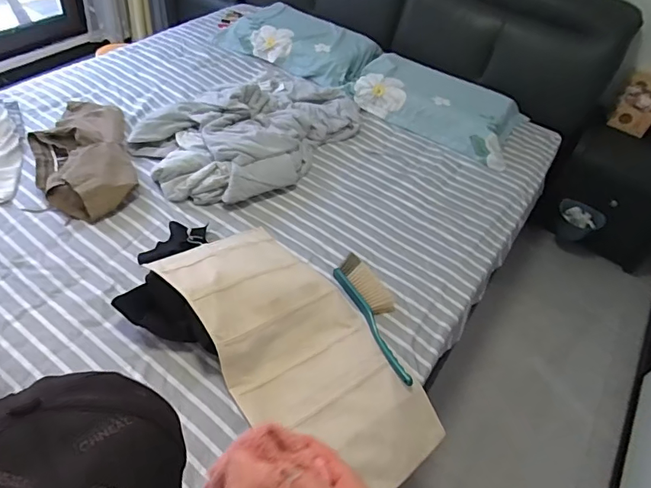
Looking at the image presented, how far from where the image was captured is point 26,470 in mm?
246

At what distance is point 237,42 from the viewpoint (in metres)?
2.174

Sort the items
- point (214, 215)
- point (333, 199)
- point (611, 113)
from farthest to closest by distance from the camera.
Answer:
point (611, 113)
point (333, 199)
point (214, 215)

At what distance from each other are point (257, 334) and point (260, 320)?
0.132 feet

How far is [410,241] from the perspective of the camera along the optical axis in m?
1.395

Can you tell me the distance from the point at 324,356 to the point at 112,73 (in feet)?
5.003

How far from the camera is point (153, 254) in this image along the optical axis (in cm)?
122.5

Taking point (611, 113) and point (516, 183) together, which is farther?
point (611, 113)

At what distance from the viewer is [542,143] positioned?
6.431ft

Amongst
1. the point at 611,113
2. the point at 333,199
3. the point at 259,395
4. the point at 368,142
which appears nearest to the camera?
the point at 259,395

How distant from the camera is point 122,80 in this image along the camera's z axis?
1867 mm

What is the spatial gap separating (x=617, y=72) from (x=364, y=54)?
3.727 ft

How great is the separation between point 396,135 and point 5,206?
4.501 feet

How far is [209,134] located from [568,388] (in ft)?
5.299

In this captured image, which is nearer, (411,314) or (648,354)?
(411,314)

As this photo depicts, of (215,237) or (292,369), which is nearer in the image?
(292,369)

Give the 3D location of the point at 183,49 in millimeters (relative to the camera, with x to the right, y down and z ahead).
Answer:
(-650, -892, 2125)

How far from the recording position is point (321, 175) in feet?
5.334

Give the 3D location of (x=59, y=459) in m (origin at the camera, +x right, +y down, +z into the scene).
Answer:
(-0.147, 0.119, 0.254)

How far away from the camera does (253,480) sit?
1.125 ft

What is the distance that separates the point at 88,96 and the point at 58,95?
0.339 feet

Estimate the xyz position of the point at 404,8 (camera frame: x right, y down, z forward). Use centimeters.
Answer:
(37.3, -111.1, 223.1)

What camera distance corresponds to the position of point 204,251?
1206 millimetres
